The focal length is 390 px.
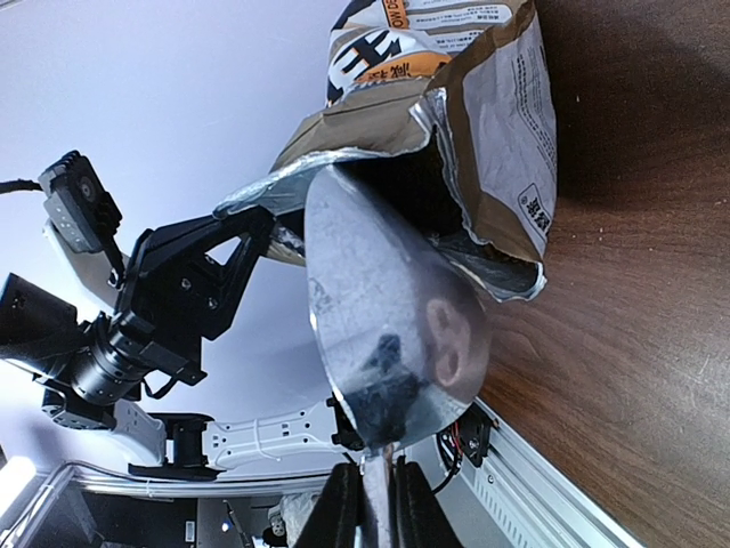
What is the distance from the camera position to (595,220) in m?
0.23

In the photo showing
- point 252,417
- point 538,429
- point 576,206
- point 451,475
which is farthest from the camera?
point 252,417

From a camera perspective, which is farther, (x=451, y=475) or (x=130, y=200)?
(x=130, y=200)

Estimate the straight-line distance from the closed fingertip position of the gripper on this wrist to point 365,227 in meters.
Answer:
0.07

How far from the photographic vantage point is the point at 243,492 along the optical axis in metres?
0.63

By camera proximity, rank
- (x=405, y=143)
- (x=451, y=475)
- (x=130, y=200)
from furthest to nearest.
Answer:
1. (x=130, y=200)
2. (x=451, y=475)
3. (x=405, y=143)

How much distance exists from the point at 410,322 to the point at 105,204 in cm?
19.3

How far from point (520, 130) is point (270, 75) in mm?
517

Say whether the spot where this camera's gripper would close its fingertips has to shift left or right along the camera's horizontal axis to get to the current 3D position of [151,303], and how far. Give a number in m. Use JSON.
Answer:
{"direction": "left", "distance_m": 0.123}

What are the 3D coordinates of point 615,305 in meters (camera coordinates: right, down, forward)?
(0.159, 0.022, 0.216)

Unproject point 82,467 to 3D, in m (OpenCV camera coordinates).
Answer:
(-0.602, 0.409, 0.580)

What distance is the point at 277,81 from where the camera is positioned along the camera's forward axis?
0.58m

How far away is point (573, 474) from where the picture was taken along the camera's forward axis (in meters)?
0.25

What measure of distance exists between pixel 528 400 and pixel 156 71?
2.334ft

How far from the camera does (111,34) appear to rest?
1.615 ft

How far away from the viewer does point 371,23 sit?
229 mm

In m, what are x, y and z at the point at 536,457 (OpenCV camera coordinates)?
(0.149, 0.166, 0.299)

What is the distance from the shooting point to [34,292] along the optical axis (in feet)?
0.61

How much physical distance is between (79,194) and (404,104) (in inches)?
6.69

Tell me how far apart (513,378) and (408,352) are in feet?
0.99

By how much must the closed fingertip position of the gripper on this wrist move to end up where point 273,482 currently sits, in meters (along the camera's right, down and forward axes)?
(-0.189, 0.350, 0.562)

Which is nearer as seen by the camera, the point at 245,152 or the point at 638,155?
the point at 638,155

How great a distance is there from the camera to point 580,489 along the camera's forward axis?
23.8 cm

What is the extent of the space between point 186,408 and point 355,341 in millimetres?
689

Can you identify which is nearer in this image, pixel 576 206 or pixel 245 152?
pixel 576 206

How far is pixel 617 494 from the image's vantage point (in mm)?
198

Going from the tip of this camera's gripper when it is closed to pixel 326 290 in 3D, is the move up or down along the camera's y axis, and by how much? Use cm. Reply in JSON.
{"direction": "up", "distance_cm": 5.0}
